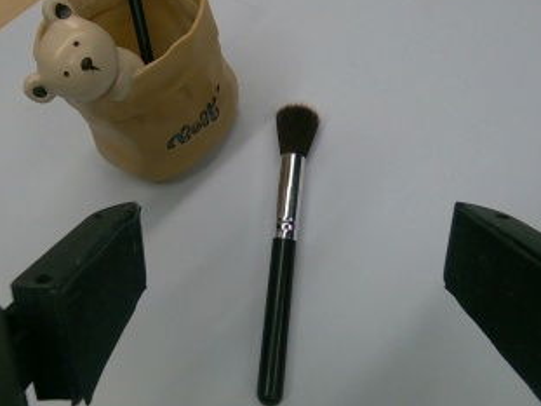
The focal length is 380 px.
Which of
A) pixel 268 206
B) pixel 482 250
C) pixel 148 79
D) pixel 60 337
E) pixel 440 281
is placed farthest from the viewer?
pixel 268 206

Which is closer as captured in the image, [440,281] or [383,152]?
[440,281]

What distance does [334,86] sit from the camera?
0.737ft

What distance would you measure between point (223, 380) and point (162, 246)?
0.074 metres

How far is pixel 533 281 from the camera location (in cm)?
7.4

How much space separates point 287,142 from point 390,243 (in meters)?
0.073

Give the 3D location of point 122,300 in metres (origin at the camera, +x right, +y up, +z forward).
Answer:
(-0.034, -0.022, 0.084)

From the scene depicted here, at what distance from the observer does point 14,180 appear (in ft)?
0.736

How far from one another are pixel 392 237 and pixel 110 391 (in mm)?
155

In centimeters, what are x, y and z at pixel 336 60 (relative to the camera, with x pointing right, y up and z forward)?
(4.0, 8.7, 23.1)

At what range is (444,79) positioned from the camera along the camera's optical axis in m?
0.219

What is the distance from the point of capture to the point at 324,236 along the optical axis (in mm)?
194

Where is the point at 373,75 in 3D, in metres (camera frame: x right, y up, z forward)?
(0.060, 0.075, 0.225)

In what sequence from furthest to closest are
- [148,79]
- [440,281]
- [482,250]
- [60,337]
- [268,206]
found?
[268,206]
[440,281]
[148,79]
[482,250]
[60,337]

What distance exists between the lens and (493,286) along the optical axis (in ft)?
0.280

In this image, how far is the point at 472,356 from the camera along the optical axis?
16.8cm

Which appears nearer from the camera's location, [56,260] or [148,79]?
[56,260]

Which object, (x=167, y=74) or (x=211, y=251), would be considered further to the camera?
(x=211, y=251)

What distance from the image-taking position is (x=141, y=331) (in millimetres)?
186

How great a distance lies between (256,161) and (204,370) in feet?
0.363

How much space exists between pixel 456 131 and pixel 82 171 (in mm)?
215

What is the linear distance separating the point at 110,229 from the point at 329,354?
12.8 centimetres

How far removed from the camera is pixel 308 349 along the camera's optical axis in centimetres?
17.6
